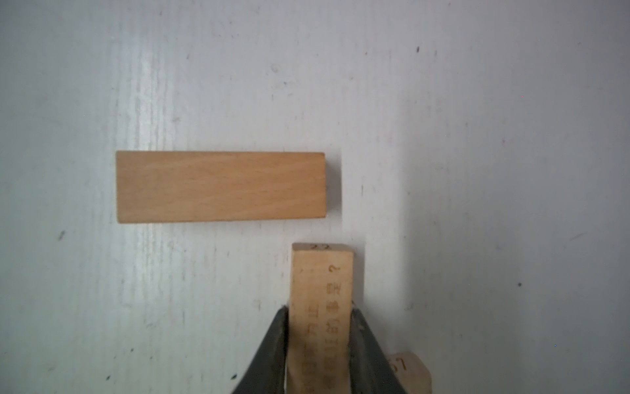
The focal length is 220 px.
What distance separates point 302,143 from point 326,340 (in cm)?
7.6

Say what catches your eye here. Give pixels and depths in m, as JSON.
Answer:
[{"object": "plain block", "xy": [220, 186], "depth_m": 0.082}, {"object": "printed block", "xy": [320, 283], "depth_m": 0.086}]

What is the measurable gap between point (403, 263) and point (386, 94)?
7.6cm

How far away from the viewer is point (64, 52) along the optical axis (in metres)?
0.09

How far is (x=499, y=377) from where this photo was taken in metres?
0.11

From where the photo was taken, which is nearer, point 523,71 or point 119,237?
point 119,237

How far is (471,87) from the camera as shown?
11.1 cm

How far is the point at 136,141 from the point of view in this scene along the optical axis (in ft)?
0.30

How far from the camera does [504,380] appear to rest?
112 mm

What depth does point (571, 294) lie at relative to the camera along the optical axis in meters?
0.12

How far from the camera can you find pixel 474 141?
111mm

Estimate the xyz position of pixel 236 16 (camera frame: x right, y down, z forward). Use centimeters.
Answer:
(-3.4, -7.4, 9.7)

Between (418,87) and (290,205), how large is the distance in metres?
0.08

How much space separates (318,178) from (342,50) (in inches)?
2.38

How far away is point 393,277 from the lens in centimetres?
10.5

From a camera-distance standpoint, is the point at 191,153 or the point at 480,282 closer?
the point at 191,153

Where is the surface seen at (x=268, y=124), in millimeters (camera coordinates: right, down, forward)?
(-20, -30, 98)
